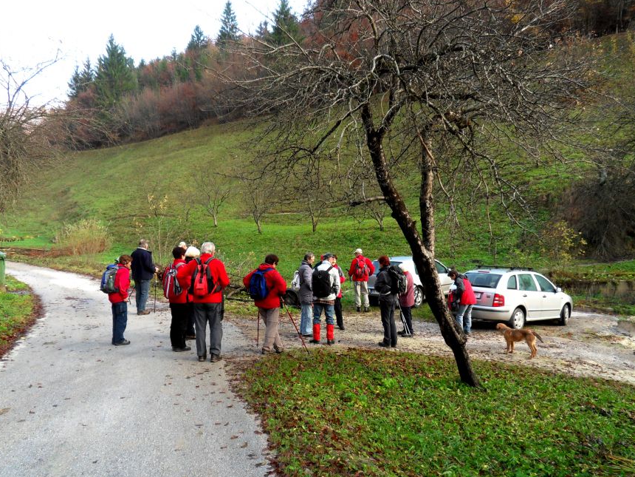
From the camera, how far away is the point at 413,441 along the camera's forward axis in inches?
193

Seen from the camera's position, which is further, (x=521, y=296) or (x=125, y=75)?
(x=125, y=75)

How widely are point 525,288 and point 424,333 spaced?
3108 millimetres

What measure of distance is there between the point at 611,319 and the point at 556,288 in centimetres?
233

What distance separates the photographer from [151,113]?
1813 inches

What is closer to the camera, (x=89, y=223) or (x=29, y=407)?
(x=29, y=407)

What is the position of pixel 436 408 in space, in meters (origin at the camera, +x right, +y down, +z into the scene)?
(1.48, 2.13, 5.91)

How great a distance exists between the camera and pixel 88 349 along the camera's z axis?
8.90 m

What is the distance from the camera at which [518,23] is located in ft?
22.7

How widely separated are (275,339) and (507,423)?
4.20 m

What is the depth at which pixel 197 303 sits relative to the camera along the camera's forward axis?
7.82m

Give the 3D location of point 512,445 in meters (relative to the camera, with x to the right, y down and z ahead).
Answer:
(2.06, 2.19, 4.98)

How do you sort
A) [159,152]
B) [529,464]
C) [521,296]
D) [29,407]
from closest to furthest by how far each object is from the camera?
[529,464] → [29,407] → [521,296] → [159,152]

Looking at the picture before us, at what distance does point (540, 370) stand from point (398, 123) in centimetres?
494

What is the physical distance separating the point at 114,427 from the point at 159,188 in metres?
56.1

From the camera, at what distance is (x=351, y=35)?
26.0ft

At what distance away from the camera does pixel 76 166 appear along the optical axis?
16.6 meters

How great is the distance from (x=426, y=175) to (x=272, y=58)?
9.57 ft

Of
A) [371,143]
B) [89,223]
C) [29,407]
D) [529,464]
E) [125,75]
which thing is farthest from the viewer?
[125,75]

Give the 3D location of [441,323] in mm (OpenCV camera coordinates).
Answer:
(1758, 1207, 6738)

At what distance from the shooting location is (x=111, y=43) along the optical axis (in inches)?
2775

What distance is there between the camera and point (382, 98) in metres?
7.10

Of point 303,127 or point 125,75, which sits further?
point 125,75
